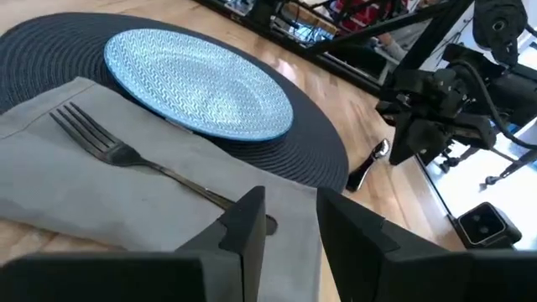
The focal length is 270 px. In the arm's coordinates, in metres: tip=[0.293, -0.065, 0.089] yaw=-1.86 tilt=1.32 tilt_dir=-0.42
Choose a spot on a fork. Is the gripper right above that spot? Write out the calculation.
Fork: pixel (110, 150)
Where the gripper would land: (220, 297)
Error right in the picture ≈ -0.098 m
Error up in the picture ≈ 0.081 m
Picture right, in the arm's axes = (cos(yaw), sin(yaw)) = (cos(-1.86), sin(-1.86)) = (-0.285, -0.958)
Picture up, in the arm's axes = (-sin(yaw), cos(yaw)) = (0.958, -0.285)
Move = error right × picture right + error up × picture up = -0.098 × (-0.285, -0.958) + 0.081 × (0.958, -0.285) = (0.106, 0.071) m
Goal = tip + move = (0.293, -0.065) + (0.106, 0.071) = (0.399, 0.006) m
Length of the move = √(0.106² + 0.071²) = 0.128 m
Lined up (within 0.02 m)? 0.128 ≥ 0.02, so no
